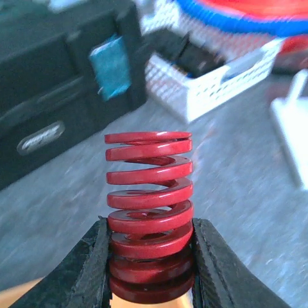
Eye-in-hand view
Distance of the spot at (266, 212) relative to the large red coil spring at (149, 212)? [cm]
Roughly 26 centimetres in a straight line.
How far does the camera sit from the spot at (105, 183)? [cm]
I'd estimate 35 centimetres.
Where along the depth axis is the large red coil spring at (149, 212), counting from the camera? [cm]
Roughly 9 centimetres from the viewpoint.
What's the range from the camera to the spot at (62, 246)? [cm]
I'd say 30 centimetres.
Guess how far the spot at (9, 117) is from the lens. [cm]
Roughly 29 centimetres from the viewpoint.
